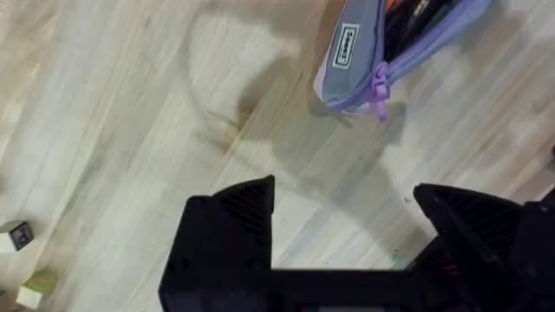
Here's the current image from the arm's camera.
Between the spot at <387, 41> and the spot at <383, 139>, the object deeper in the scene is the spot at <383, 139>.
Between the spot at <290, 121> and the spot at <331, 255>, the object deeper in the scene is the spot at <331, 255>.
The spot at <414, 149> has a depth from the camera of 38 centimetres.
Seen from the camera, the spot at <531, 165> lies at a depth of 38 centimetres.
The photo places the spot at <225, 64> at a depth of 35 centimetres.
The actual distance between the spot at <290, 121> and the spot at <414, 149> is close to 15 centimetres.
